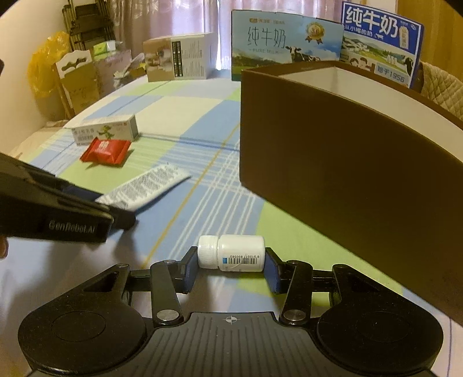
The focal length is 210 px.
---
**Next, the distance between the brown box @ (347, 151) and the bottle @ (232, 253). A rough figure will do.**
4 in

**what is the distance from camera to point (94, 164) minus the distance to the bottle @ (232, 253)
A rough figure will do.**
5 in

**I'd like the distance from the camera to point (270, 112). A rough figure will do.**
6 in

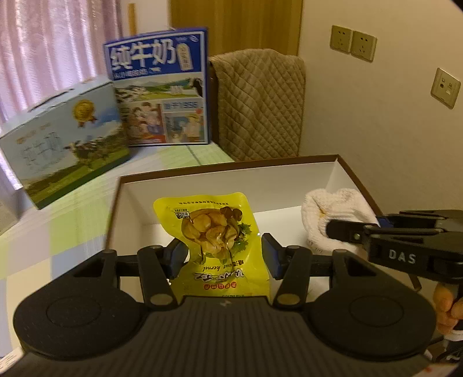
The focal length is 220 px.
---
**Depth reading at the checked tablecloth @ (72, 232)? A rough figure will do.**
13 in

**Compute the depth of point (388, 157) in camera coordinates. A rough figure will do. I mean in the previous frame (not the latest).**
4 in

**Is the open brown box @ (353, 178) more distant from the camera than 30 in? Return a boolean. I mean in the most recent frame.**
False

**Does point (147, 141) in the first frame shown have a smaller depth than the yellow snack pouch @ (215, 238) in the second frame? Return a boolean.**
False

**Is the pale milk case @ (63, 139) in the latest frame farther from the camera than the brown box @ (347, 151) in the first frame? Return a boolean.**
True

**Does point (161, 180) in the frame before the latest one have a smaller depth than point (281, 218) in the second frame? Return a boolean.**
True

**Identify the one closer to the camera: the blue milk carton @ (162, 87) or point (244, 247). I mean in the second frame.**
Point (244, 247)

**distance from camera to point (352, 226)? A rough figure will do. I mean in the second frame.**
7 in

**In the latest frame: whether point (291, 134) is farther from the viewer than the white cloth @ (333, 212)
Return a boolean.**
True

